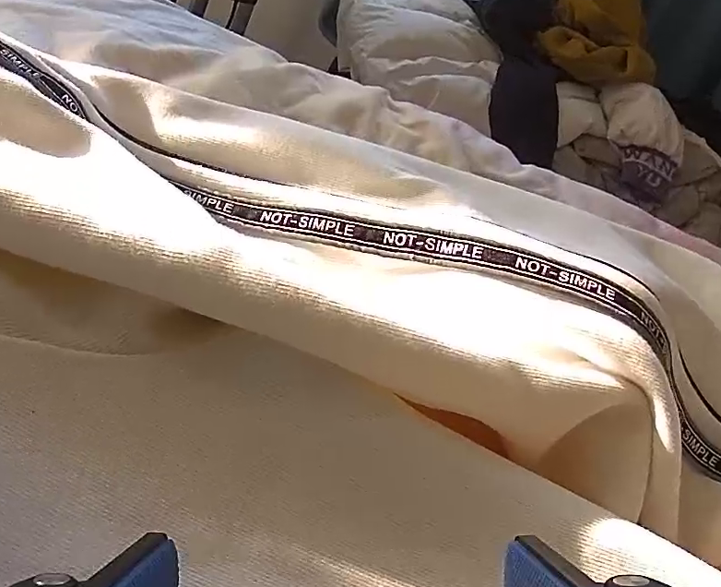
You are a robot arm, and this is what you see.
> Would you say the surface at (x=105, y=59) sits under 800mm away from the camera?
Yes.
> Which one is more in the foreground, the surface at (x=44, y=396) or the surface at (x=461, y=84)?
The surface at (x=44, y=396).
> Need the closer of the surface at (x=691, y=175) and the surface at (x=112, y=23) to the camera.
The surface at (x=112, y=23).
